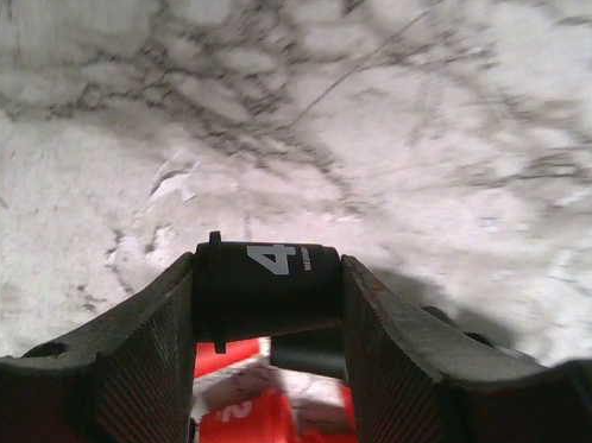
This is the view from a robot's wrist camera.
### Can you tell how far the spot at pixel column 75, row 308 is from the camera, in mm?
222 millimetres

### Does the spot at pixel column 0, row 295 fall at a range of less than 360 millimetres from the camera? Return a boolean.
true

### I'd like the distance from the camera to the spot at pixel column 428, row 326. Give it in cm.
9.2 centimetres

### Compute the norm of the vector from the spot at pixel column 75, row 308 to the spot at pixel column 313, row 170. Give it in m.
0.133 metres

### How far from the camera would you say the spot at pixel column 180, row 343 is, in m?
0.105 metres

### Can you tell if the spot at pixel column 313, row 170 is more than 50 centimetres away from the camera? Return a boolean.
false

